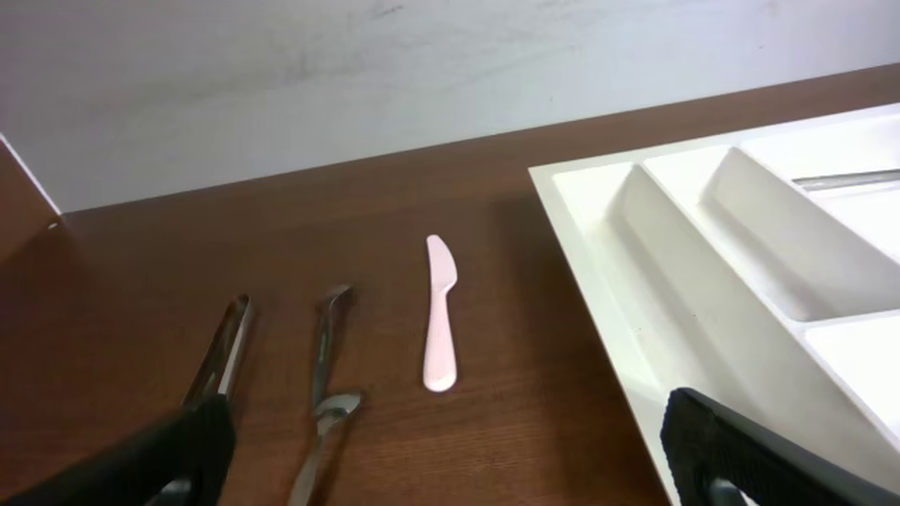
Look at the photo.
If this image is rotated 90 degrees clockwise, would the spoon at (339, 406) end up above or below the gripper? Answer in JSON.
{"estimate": "above"}
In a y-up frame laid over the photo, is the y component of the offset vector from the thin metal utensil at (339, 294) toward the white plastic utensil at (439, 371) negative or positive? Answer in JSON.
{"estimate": "negative"}
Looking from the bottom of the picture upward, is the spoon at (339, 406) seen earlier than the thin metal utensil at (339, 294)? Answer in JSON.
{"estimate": "yes"}
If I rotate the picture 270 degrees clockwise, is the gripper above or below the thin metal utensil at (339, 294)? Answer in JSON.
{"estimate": "above"}
